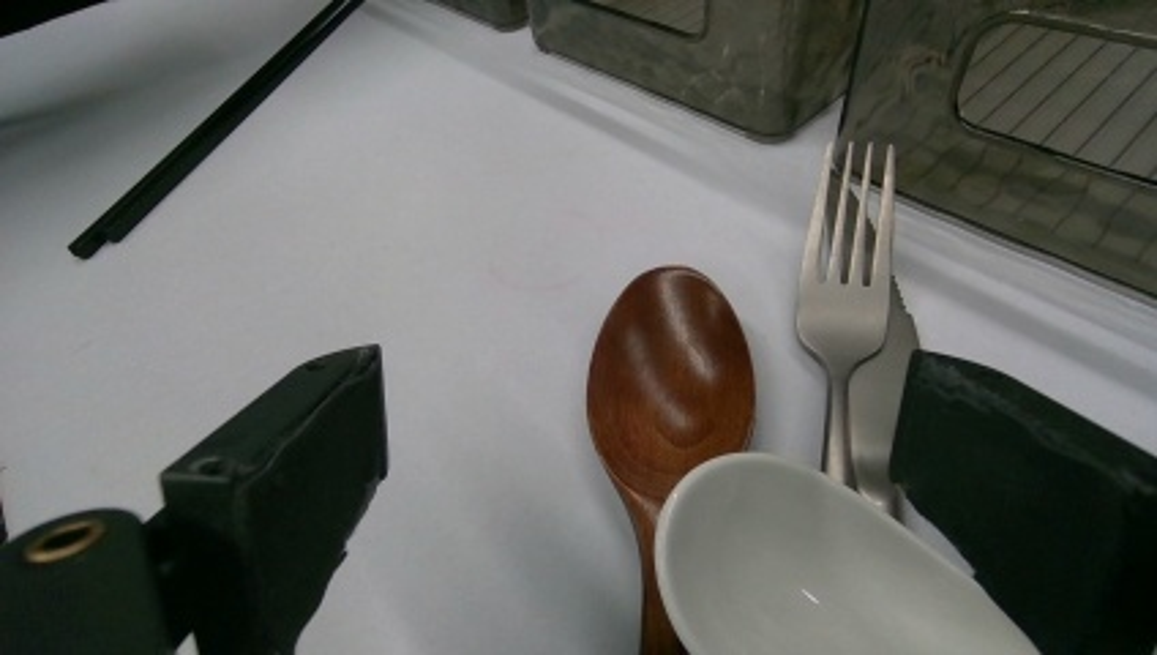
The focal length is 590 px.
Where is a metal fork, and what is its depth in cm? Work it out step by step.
Pixel: (844, 293)
Endpoints: (797, 311), (887, 317)
Size in the image = √((887 - 797)² + (317 - 311)²) = 90 px
Real size ≈ 2.3 cm
Depth = focal length × real size / size in the image = 590 × 2.3 / 90 = 15.1 cm
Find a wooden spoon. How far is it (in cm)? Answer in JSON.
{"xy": [672, 377], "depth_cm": 14.4}
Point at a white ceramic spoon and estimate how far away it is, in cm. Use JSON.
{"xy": [798, 577], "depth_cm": 10.7}
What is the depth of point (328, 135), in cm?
27.1
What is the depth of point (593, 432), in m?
0.143
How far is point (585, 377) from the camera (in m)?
0.164
